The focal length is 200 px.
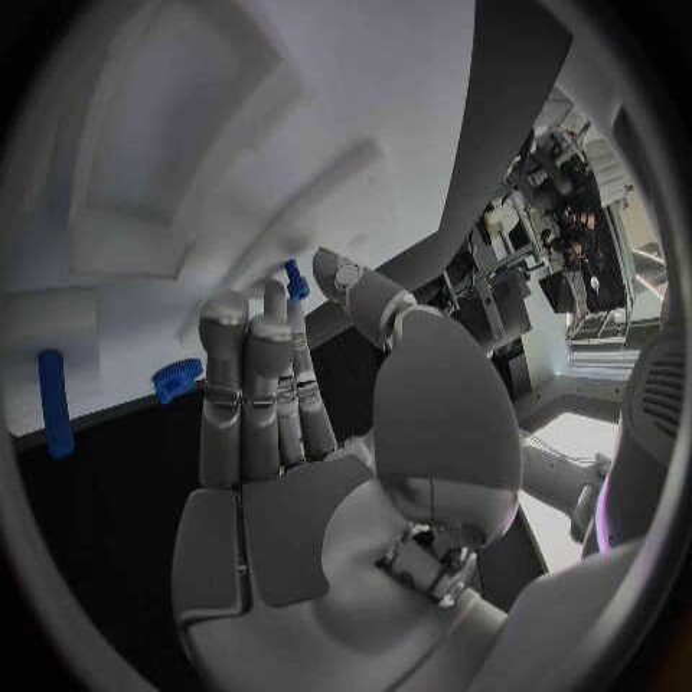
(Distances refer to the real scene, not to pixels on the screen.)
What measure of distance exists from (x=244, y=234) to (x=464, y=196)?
19.9 cm

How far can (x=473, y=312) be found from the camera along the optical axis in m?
1.08

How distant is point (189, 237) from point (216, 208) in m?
0.02

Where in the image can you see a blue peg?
(54, 402)

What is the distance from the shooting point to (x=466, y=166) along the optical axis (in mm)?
106

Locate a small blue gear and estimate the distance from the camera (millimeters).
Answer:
[176,378], 174 millimeters

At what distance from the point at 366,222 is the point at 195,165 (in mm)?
108

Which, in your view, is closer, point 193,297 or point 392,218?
point 193,297

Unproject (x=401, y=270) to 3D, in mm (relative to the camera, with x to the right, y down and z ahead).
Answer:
(102, -101, 308)

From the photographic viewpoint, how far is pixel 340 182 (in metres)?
0.08

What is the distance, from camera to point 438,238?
9.39 inches

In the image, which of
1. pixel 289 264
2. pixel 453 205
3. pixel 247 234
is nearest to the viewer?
pixel 247 234

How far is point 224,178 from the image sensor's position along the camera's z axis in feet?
0.17

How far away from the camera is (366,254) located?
17.4cm

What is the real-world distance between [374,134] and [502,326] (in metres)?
1.33

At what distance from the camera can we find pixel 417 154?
3.23 inches

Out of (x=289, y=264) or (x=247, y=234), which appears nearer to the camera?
(x=247, y=234)

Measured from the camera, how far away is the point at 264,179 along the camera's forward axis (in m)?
0.06

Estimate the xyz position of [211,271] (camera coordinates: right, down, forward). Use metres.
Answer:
(-0.072, -0.033, 0.092)
